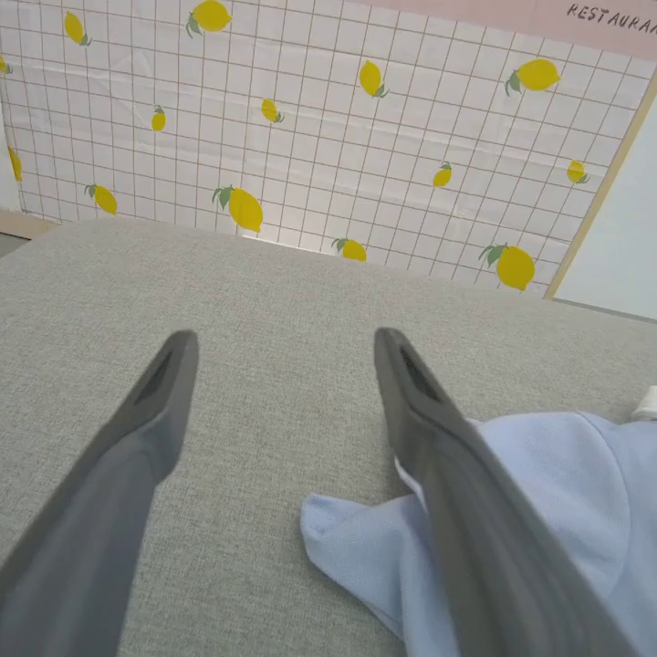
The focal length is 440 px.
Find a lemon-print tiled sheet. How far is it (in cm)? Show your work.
Position in the image: (376, 133)
Opposite edges: (1, 80), (605, 174)
Size in the image = √((605 - 1)² + (174 - 80)²) = 611 px
True size ≈ 122.9 cm
Distance = focal length · true size / size in the image = 440 · 122.9 / 611 = 88.5 cm
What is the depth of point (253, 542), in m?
0.196
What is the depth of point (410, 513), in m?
0.197
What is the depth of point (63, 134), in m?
0.976
